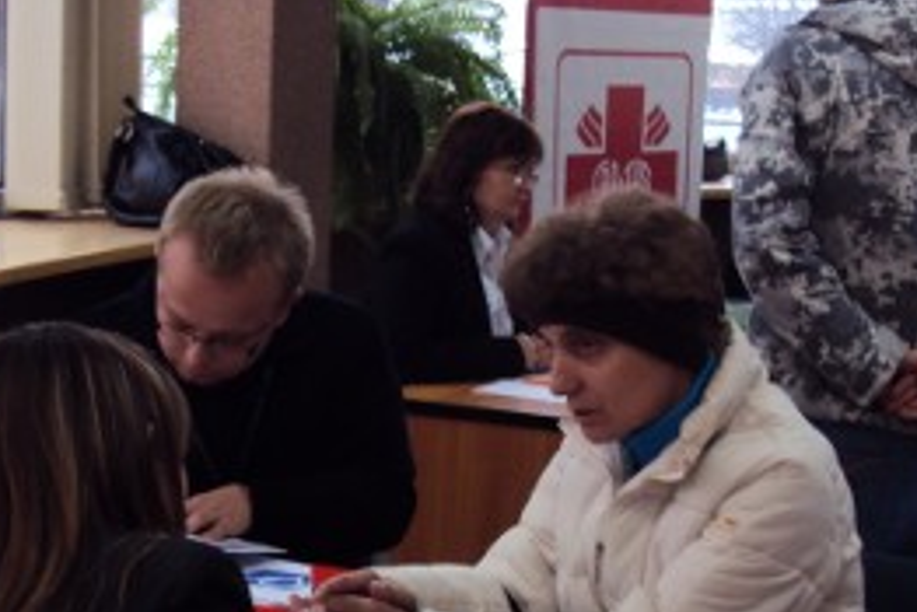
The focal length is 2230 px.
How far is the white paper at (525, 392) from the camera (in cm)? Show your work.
Edge pixels: (476, 386), (561, 396)
True size ≈ 17.9 cm
Apparent size = √((561 − 476)² + (396 − 386)²) = 86 px
Depth = focal length × true size ÷ apparent size = 2230 × 17.9 ÷ 86 = 464.2 cm
